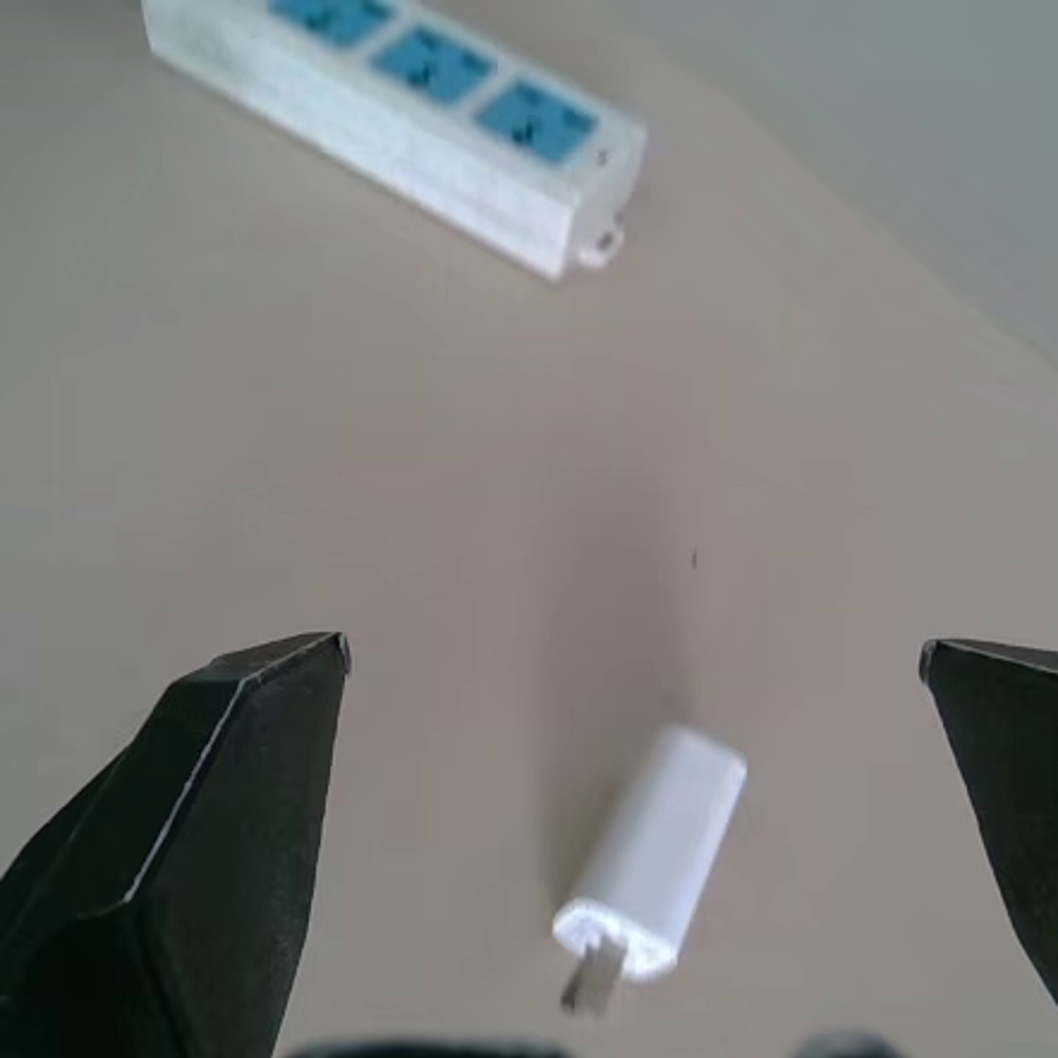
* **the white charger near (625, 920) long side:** 7.0 cm.
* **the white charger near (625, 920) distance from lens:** 20.1 cm.
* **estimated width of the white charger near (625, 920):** 2.4 cm.
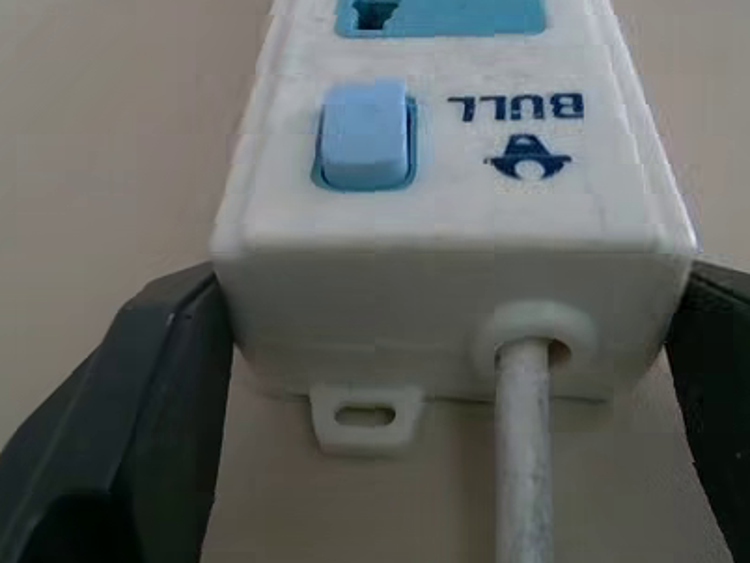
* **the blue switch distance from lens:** 8.8 cm.
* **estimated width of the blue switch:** 1.1 cm.
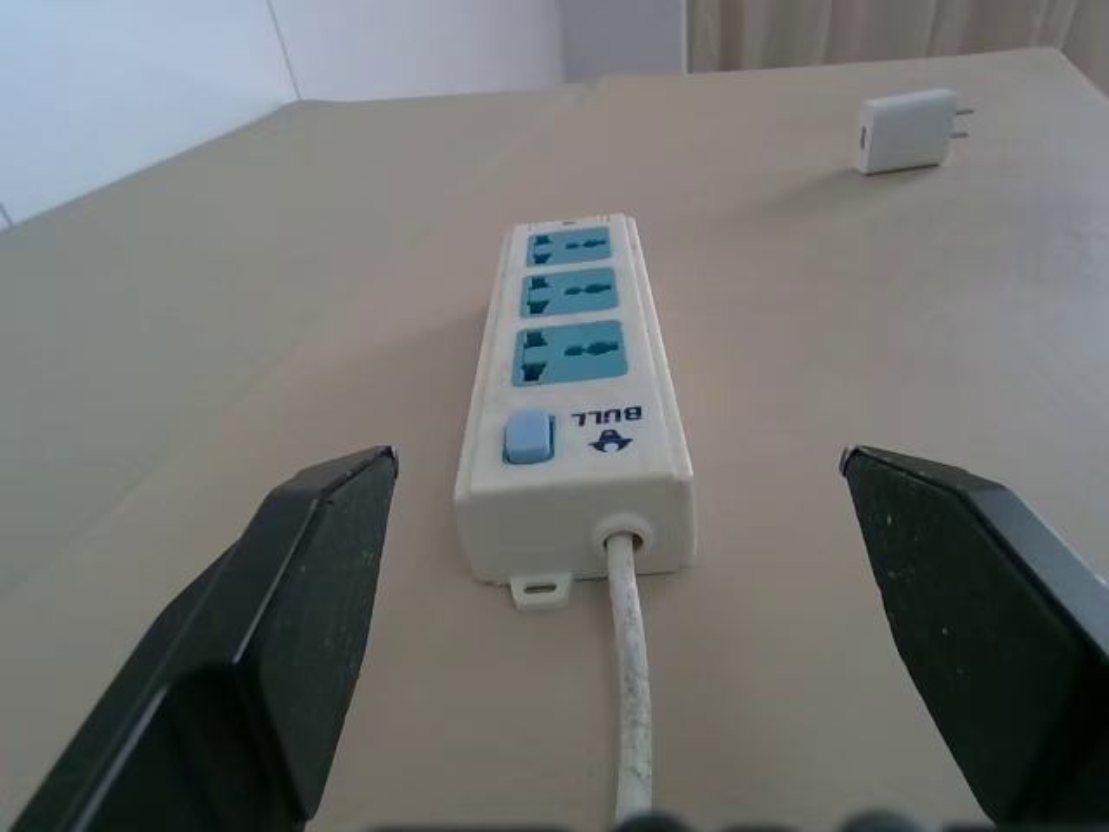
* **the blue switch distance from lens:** 16.6 cm.
